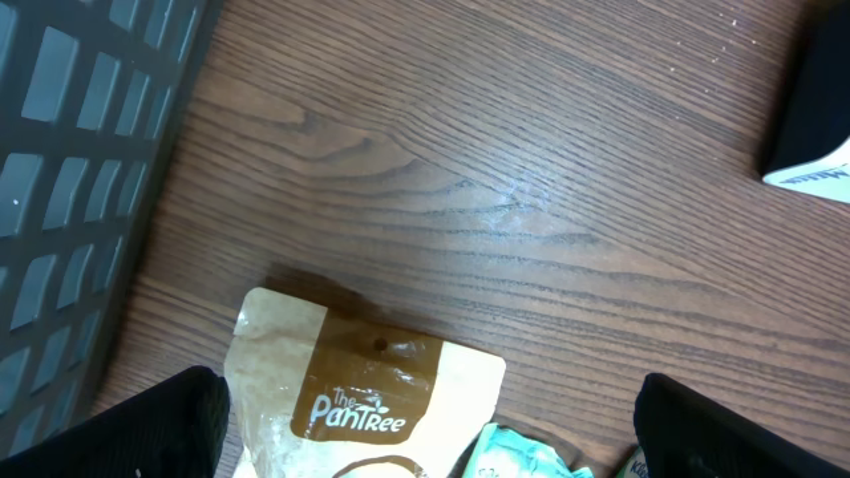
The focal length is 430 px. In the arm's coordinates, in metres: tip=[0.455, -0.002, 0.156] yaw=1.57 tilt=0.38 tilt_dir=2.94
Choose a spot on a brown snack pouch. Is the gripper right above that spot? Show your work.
Brown snack pouch: pixel (364, 397)
Going straight down, the gripper lands at: (403, 275)
Offset right in the image ≈ -0.021 m
Offset up in the image ≈ -0.060 m
Image right, in the arm's axes = (cos(yaw), sin(yaw)) = (cos(1.57), sin(1.57)) = (0.001, 1.000)
Image up, in the arm's axes = (-sin(yaw), cos(yaw)) = (-1.000, 0.001)
Move = offset right × image right + offset up × image up = -0.021 × (0.001, 1.000) + (-0.060) × (-1.000, 0.001) = (0.060, -0.021) m
Goal = tip + move = (0.455, -0.002) + (0.060, -0.021) = (0.515, -0.023) m
Length of the move = √(0.060² + (-0.021)²) = 0.064 m
Lined up (within 0.02 m)? 0.064 ≥ 0.02, so no
